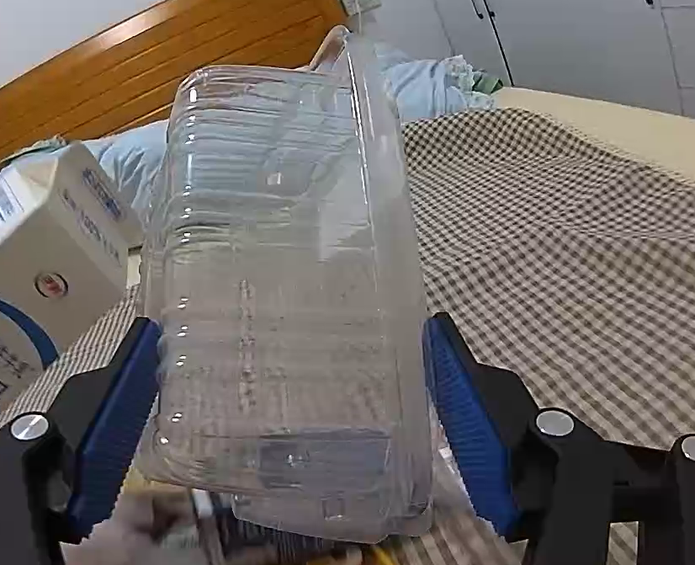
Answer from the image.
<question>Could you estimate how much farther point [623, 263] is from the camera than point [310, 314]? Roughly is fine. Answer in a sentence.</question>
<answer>The depth of point [623, 263] exceeds that of point [310, 314] by 342 millimetres.</answer>
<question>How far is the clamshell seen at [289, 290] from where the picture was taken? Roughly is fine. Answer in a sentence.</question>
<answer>In this image, the depth of the clamshell seen at [289, 290] is roughly 123 millimetres.</answer>
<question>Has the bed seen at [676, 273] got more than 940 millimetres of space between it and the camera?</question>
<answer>no</answer>
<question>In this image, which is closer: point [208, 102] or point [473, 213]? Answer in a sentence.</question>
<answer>Looking at point [208, 102] and point [473, 213], what sits nearer the lens is point [208, 102].</answer>
